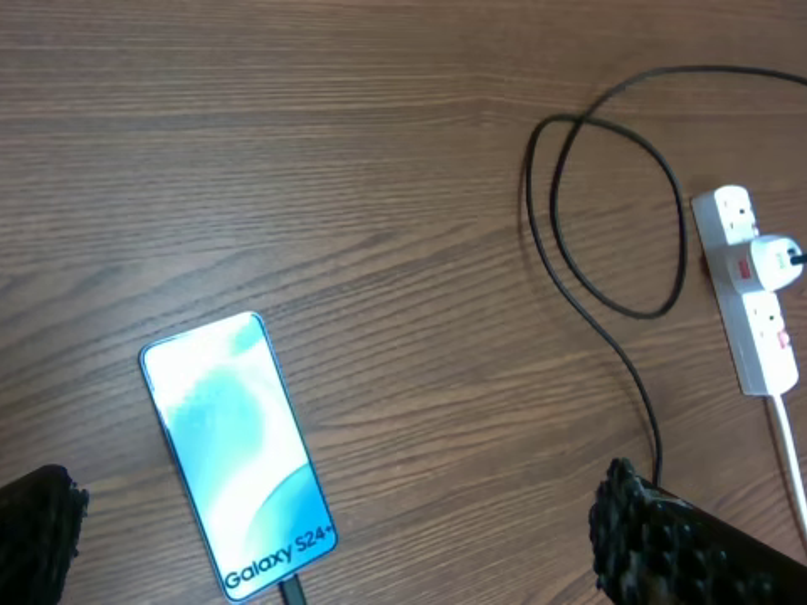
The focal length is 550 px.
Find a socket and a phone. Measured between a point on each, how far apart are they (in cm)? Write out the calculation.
Socket: pixel (759, 341), depth ≈ 51.9 cm
Phone: pixel (214, 377), depth ≈ 32.4 cm
Offset in the image plane ≈ 47.5 cm
Depth offset = 51.9 − 32.4 = 19.5 cm
Total distance = √(offset in the image plane² + depth offset²) = √(47.5² + 19.5²) = 51.3 cm
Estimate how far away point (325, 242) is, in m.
0.376
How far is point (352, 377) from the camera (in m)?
0.369
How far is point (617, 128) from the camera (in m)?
0.513
